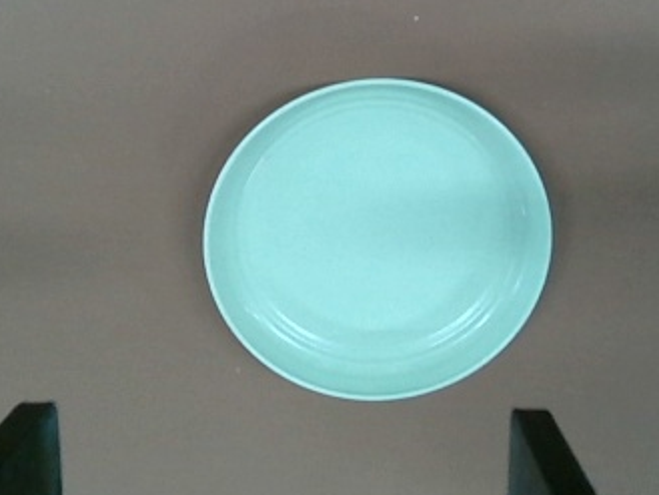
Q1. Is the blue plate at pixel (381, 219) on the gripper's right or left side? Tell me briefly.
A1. Right, no doubt.

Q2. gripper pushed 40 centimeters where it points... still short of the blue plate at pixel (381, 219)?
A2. no

